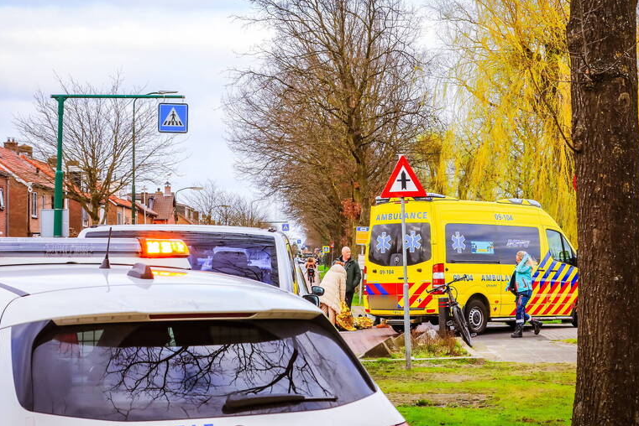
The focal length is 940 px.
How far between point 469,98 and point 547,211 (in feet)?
12.8

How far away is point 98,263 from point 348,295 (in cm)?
2055

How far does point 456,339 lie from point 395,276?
14.8ft

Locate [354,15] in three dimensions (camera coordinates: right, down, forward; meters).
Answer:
(1.34, -7.52, 35.76)

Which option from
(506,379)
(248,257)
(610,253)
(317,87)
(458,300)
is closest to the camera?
(610,253)

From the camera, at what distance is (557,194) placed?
958 inches

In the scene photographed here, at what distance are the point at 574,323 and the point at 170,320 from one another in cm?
2033

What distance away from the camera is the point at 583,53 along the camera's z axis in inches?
228

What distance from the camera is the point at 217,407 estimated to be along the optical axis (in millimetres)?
3010

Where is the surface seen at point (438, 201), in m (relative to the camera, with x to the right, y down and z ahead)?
(2.57, -0.24, 20.32)

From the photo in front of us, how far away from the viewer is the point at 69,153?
43470 millimetres

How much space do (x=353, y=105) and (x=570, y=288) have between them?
1552 cm

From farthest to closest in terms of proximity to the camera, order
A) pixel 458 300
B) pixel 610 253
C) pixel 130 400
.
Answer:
pixel 458 300
pixel 610 253
pixel 130 400

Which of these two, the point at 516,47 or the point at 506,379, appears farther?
the point at 516,47

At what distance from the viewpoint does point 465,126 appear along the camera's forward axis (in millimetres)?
26865

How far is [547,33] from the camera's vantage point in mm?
22542

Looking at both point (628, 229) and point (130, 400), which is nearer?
point (130, 400)

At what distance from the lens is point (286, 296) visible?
3.61m

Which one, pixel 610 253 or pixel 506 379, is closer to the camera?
pixel 610 253

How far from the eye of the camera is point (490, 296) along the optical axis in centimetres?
2056

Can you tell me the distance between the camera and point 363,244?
2678 centimetres

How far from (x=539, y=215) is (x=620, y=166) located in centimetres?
1617

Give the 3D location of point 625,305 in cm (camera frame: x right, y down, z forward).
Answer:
(185, 56, 566)
